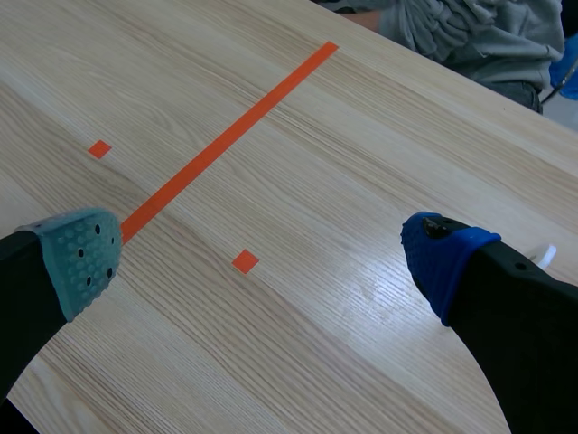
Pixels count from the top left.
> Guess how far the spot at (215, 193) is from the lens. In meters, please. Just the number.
0.384
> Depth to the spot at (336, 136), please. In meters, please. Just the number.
0.431
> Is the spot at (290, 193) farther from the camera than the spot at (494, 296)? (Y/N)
Y
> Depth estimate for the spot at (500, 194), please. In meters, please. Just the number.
0.405
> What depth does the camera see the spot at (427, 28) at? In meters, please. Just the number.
0.643
